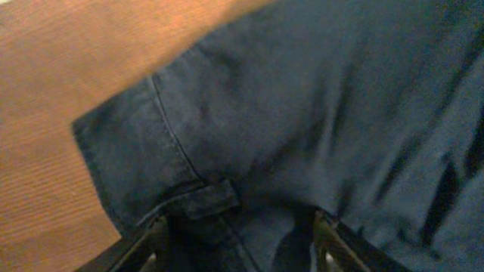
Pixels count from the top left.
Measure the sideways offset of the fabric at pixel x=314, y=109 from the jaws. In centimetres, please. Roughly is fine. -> Right: 4 centimetres.
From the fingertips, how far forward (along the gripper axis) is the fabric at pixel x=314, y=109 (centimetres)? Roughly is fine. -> 5 centimetres.
